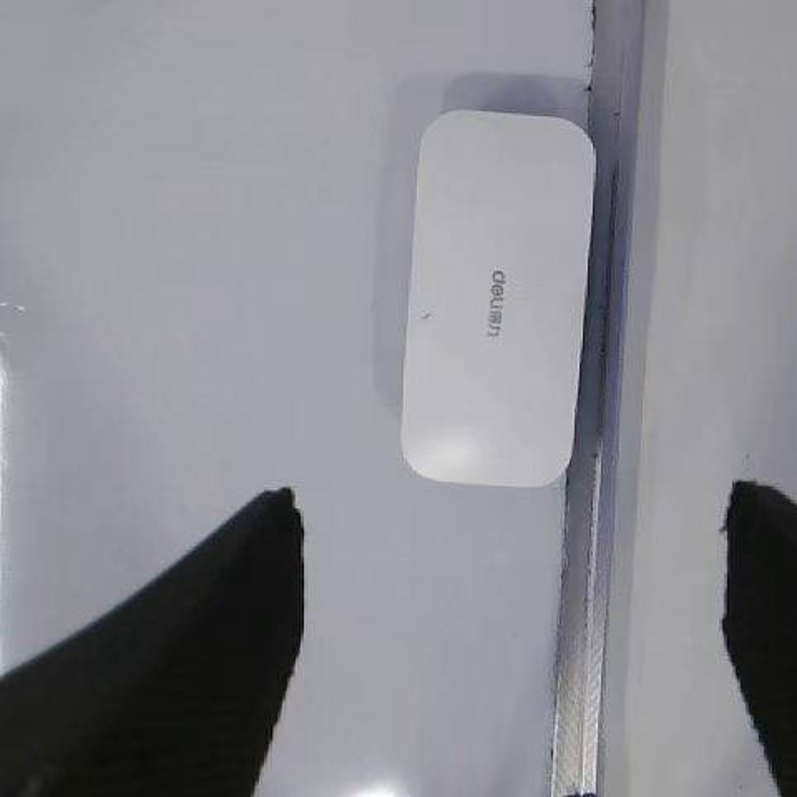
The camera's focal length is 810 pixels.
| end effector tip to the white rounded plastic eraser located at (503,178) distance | 18.3 cm |
